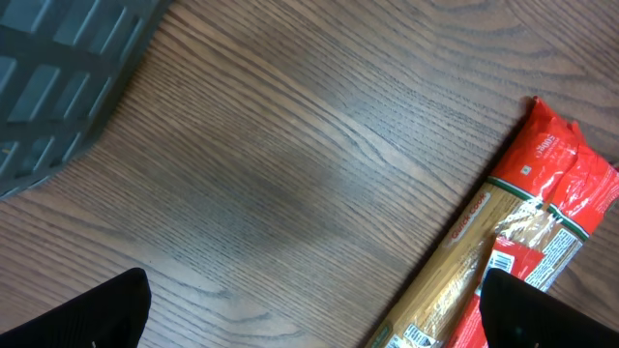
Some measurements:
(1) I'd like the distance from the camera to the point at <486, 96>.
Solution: The point at <486, 96> sits about 231mm away.
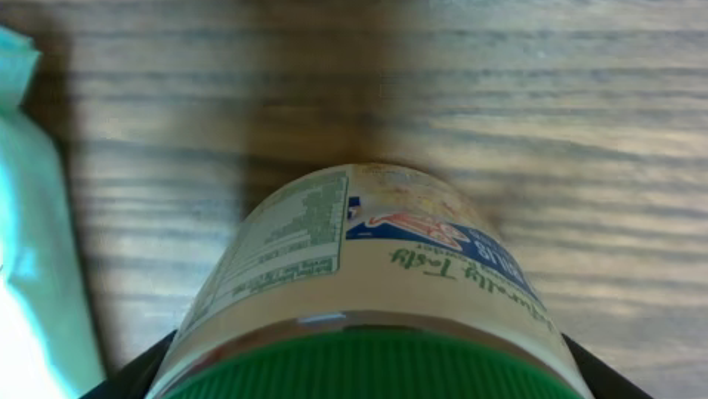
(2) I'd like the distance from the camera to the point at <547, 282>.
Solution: The point at <547, 282> sits about 128mm away.
